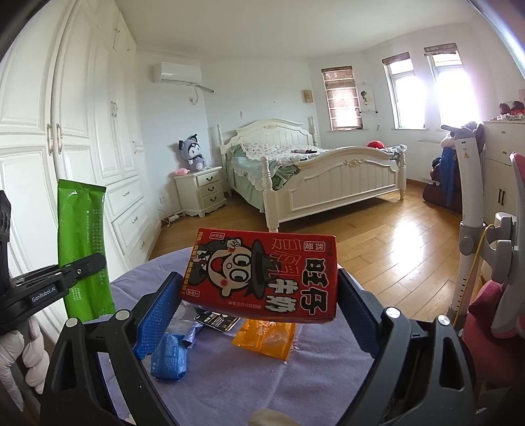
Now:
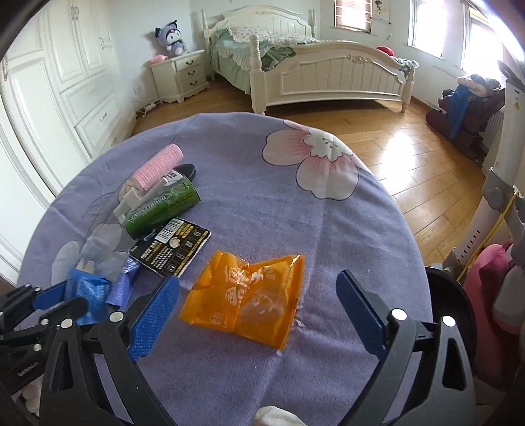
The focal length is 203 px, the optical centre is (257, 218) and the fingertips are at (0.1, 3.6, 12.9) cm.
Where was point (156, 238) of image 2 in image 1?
[212, 312]
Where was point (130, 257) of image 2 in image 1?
[196, 321]
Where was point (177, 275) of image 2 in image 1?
[228, 329]
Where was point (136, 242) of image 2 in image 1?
[199, 314]
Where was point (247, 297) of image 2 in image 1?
[267, 333]
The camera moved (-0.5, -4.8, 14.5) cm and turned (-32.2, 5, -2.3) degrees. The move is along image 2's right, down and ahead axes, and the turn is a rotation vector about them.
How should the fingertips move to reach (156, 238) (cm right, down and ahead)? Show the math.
Same point in image 1: (212, 312)
Lens distortion: too large to triangulate
Depth by eye ≈ 17.0 cm
Right of the camera ≈ -9.4 cm
Down from the camera ≈ 1.8 cm
From the fingertips = (right, down, depth) - fingertips = (-9.4, 1.8, 17.0) - (0.1, 3.6, 12.9) = (-9.5, -1.8, 4.1) cm
Between the fingers? no
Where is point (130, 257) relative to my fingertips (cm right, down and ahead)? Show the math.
Same point in image 1: (196, 321)
Lens distortion: too large to triangulate
Depth by eye ≈ 15.5 cm
Right of the camera ≈ -11.5 cm
Down from the camera ≈ 3.5 cm
From the fingertips = (right, down, depth) - fingertips = (-11.5, 3.5, 15.5) - (0.1, 3.6, 12.9) = (-11.6, -0.1, 2.6) cm
Between the fingers? no
